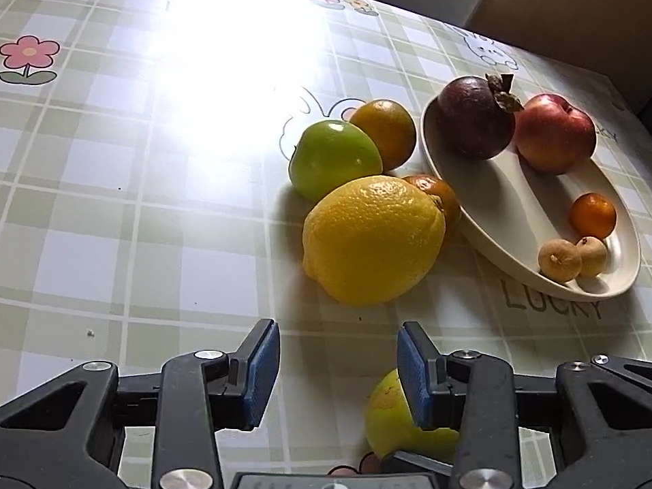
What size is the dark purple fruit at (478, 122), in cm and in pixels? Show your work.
True span ≈ 5.8 cm
Endpoints: (477, 76), (480, 159)
Apparent span = √((480 − 477)² + (159 − 76)²) = 83 px
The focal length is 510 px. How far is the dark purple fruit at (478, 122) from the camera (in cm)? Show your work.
Depth = focal length × true span / apparent span = 510 × 5.8 / 83 = 35.6 cm
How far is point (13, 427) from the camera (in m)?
0.07
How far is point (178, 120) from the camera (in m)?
0.28
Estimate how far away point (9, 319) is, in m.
0.17
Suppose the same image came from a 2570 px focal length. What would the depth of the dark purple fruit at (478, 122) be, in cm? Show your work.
Depth = focal length × true span / apparent span = 2570 × 5.8 / 83 = 179.6 cm
